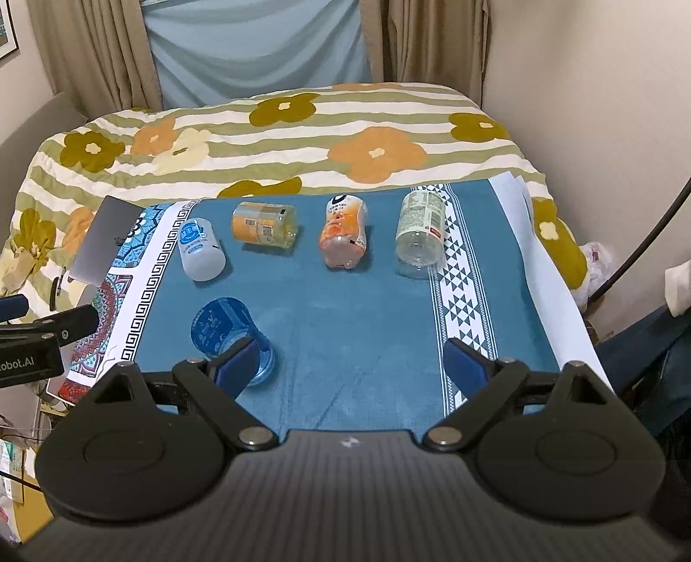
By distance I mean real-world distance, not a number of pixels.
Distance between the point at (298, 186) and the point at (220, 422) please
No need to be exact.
roughly 83 cm
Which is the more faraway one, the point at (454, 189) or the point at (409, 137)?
the point at (409, 137)
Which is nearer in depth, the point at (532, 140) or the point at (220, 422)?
the point at (220, 422)
